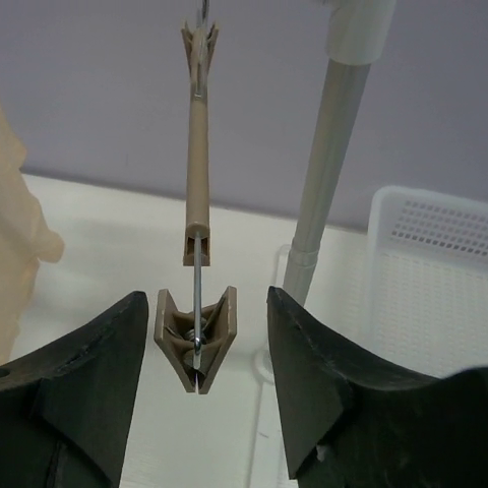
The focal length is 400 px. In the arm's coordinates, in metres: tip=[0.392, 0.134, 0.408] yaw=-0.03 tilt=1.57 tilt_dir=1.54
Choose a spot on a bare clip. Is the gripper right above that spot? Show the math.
Bare clip: pixel (195, 346)
Spot straight below the gripper: (212, 486)
Gap right in the picture ≈ -0.003 m
Gap up in the picture ≈ -0.020 m (measured parallel to the ground, though from here the point appears above the landing spot)
Picture right, in the arm's axes = (cos(yaw), sin(yaw)) = (cos(-0.03), sin(-0.03)) = (1.000, -0.030)
Picture up, in the arm's axes = (-sin(yaw), cos(yaw)) = (0.030, 1.000)
Move = gap right × picture right + gap up × picture up = -0.003 × (1.000, -0.030) + (-0.020) × (0.030, 1.000) = (-0.004, -0.020) m
New position = tip + move = (0.392, 0.134) + (-0.004, -0.020) = (0.388, 0.114) m
Distance to move = √((-0.004)² + (-0.020)²) = 0.02040 m
Lined up (within 0.02 m)? 0.02040 ≥ 0.02, so no
